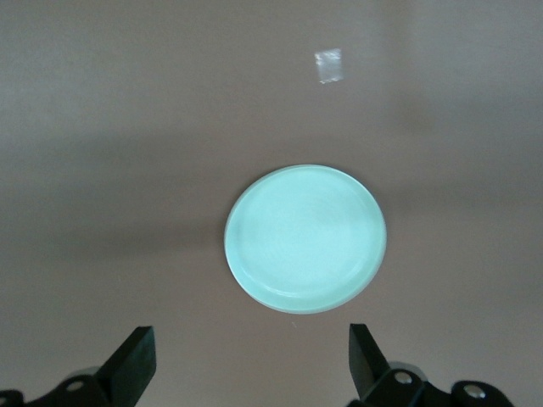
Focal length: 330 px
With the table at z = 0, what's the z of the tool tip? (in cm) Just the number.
22.5
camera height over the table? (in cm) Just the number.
36.1
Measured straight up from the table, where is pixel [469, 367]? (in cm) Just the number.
0.0
